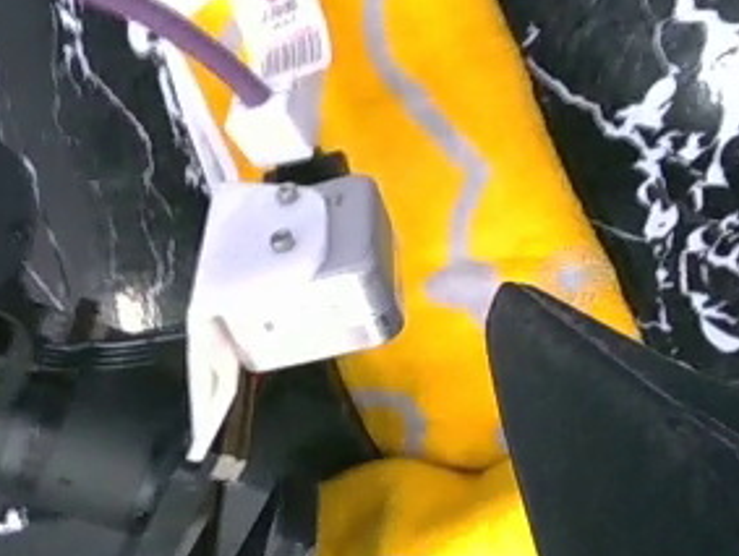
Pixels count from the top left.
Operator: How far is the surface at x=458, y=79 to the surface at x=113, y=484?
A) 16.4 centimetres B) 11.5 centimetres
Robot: A
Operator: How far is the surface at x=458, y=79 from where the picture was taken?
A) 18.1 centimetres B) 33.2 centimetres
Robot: B
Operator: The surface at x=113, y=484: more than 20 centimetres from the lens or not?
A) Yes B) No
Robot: A
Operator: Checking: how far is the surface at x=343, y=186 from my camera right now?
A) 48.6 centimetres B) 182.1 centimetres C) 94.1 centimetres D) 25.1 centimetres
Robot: D
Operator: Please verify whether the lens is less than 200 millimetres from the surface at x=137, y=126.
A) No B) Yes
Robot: A
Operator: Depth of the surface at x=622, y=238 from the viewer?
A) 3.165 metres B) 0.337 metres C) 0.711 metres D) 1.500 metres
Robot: B
